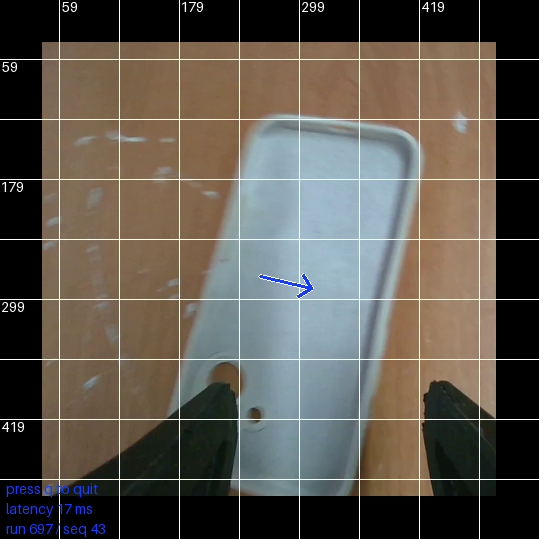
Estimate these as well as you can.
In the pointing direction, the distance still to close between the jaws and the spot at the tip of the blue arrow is 6.9 cm.
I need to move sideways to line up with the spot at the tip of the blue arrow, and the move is 0.8 cm to the left.
